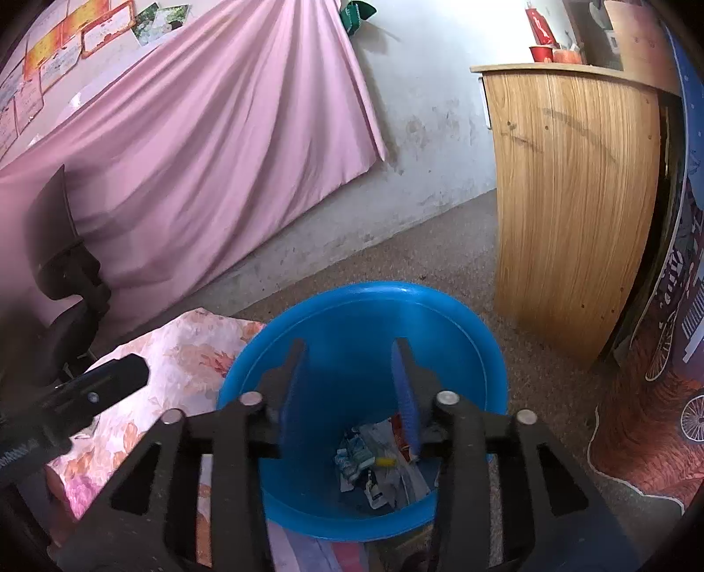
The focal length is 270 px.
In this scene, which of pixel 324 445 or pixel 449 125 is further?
pixel 449 125

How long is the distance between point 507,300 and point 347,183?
2.610 ft

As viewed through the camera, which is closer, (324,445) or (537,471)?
(537,471)

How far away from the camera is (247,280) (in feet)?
3.724

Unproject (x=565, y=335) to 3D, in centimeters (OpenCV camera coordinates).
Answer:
(56.4, 14.1, 52.2)

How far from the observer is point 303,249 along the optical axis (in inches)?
46.70

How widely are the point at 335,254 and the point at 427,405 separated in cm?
120.7

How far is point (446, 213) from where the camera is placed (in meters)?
1.411

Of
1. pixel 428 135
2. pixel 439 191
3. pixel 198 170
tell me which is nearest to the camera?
pixel 198 170

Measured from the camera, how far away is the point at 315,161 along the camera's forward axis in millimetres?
966

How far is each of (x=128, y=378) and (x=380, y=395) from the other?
1.189ft

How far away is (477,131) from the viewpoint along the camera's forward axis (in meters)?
1.269

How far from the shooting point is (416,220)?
4.504 feet

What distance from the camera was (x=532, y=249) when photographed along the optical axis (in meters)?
0.538

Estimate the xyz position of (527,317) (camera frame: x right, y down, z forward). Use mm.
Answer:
(511, 106, 643)

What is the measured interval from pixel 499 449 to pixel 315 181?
3.484 ft

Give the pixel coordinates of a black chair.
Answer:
(66, 260)

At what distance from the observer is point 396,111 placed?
1053mm
